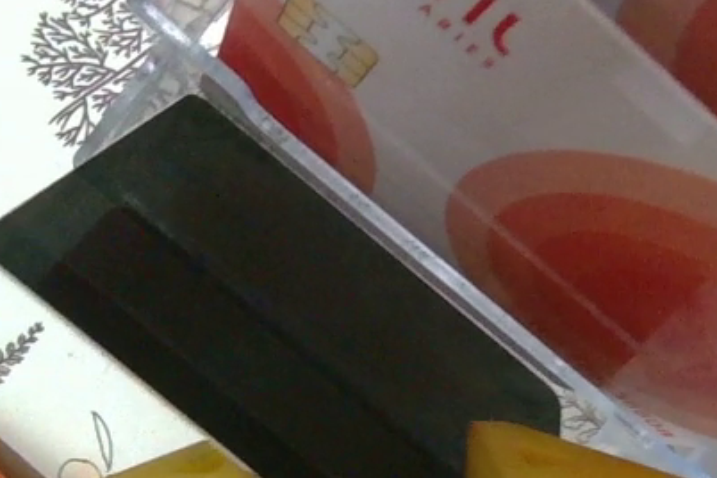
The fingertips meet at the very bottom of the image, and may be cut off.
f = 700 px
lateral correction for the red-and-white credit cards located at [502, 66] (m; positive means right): 0.011
